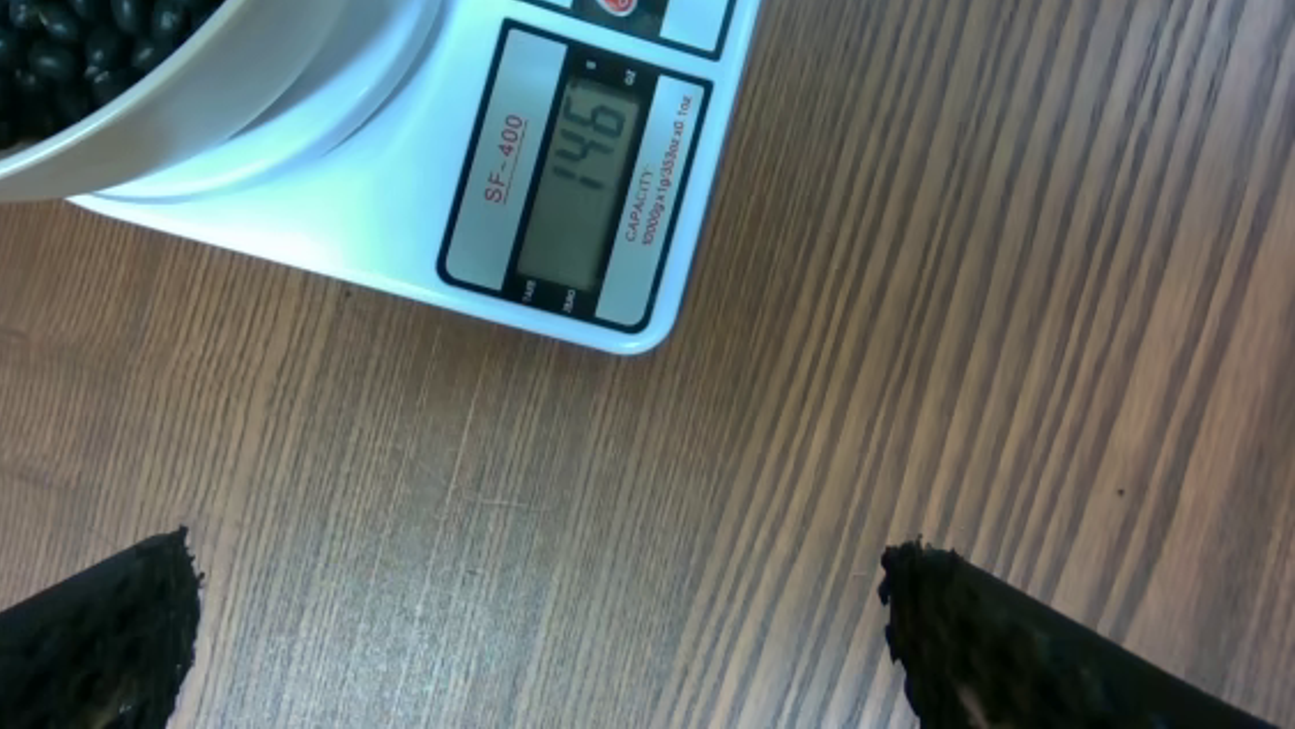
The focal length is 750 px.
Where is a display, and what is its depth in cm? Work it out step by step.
Position in the image: (583, 175)
Edges: (554, 281), (608, 89)
Span in pixels = √((608 − 554)² + (281 − 89)²) = 199 px
Real span ≈ 5.0 cm
Distance = focal length × real span / span in pixels = 750 × 5.0 / 199 = 18.8 cm
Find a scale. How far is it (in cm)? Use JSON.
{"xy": [474, 169], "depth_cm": 18.6}
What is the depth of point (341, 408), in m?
0.207
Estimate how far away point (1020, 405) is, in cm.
20.4
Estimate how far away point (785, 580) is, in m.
0.206
